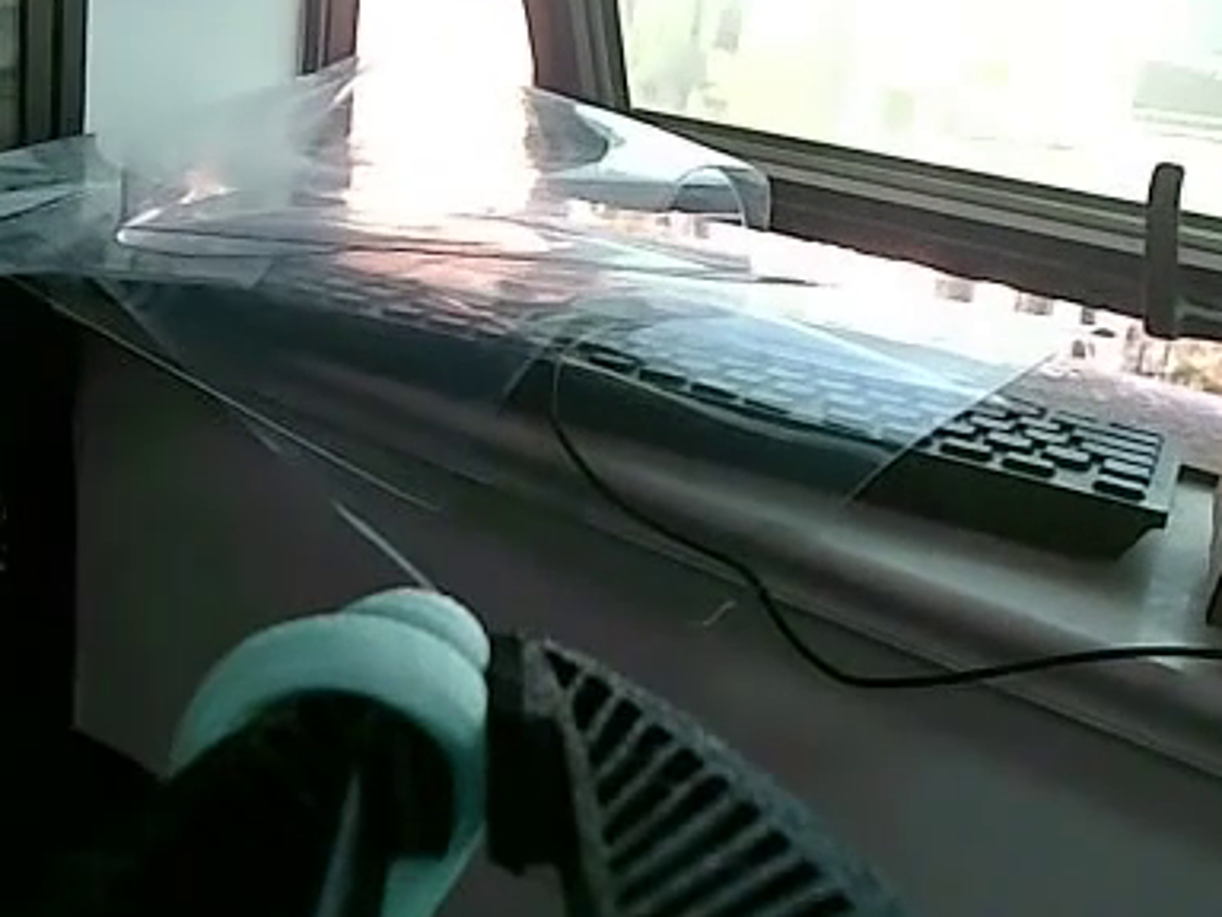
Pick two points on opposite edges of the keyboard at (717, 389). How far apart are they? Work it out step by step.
Physical span: about 32.3 cm
Edge pixels: (256, 286), (1172, 491)
Span in the image = sqrt((1172 - 256)^2 + (491 - 286)^2) = 939 px
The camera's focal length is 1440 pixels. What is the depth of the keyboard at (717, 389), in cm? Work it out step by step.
Distance = focal length * physical span / span in the image = 1440 * 32.3 / 939 = 49.5 cm
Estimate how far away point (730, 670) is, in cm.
48.2
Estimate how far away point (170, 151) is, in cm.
60.2
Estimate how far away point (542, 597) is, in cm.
51.7
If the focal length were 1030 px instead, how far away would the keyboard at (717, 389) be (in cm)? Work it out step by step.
Distance = focal length * physical span / span in the image = 1030 * 32.3 / 939 = 35.4 cm
